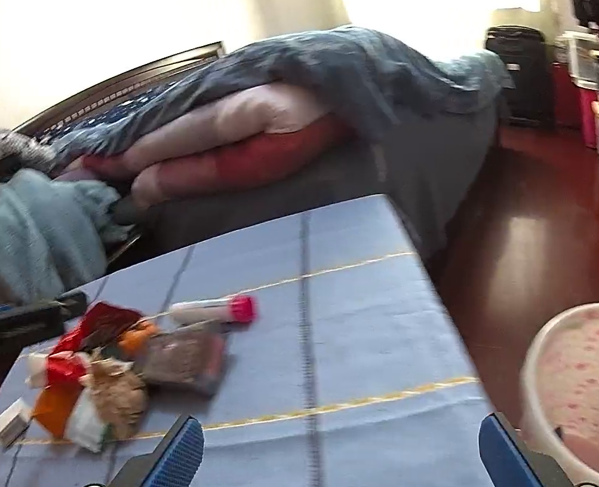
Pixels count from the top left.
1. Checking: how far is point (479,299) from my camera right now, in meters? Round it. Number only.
0.95
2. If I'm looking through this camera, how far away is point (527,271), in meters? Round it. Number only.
0.99
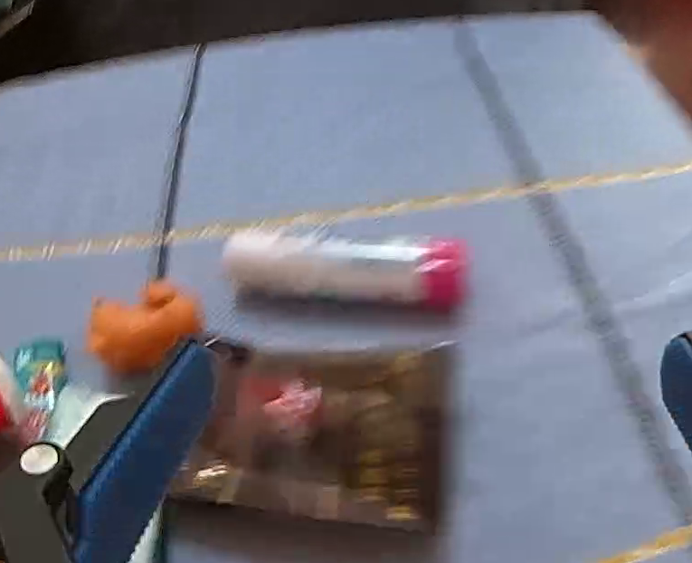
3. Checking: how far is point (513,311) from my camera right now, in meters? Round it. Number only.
0.20
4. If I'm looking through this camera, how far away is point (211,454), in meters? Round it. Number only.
0.16
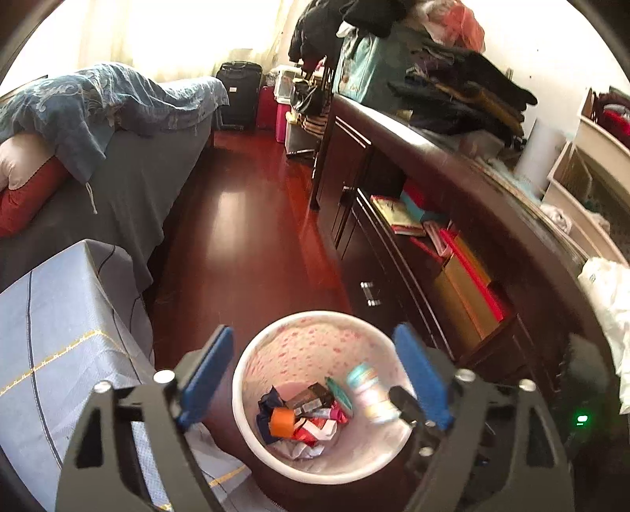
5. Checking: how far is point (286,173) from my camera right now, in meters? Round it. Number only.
1.58
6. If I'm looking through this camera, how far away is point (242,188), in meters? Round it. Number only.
1.34
